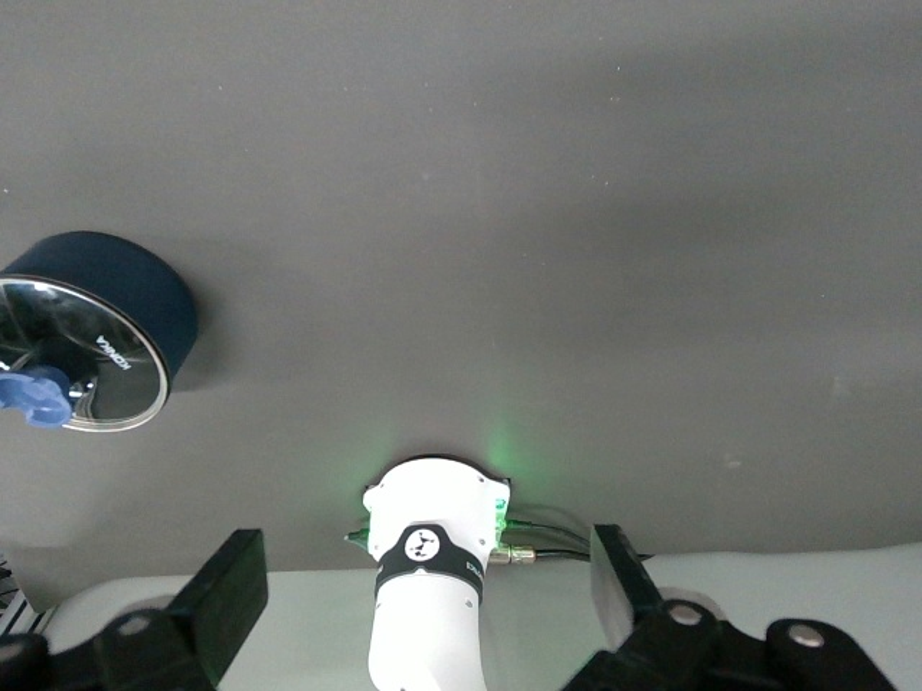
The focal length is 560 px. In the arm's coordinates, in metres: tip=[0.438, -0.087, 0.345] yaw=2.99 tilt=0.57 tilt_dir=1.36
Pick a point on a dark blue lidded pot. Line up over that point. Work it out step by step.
Dark blue lidded pot: pixel (124, 310)
Going straight down, the gripper lands at: (466, 162)
Error right in the picture ≈ -0.274 m
Error up in the picture ≈ -0.089 m
Picture right, in the arm's axes = (cos(yaw), sin(yaw)) = (cos(2.99), sin(2.99)) = (-0.989, 0.151)
Picture up, in the arm's axes = (-sin(yaw), cos(yaw)) = (-0.151, -0.989)
Move = error right · picture right + error up · picture up = -0.274 · (-0.989, 0.151) + (-0.089) · (-0.151, -0.989) = (0.284, 0.047) m
Target = tip + move = (0.438, -0.087) + (0.284, 0.047) = (0.722, -0.040) m
Length of the move = √(0.284² + 0.047²) = 0.288 m
Lined up before the move (within 0.02 m)? 0.288 ≥ 0.02, so no
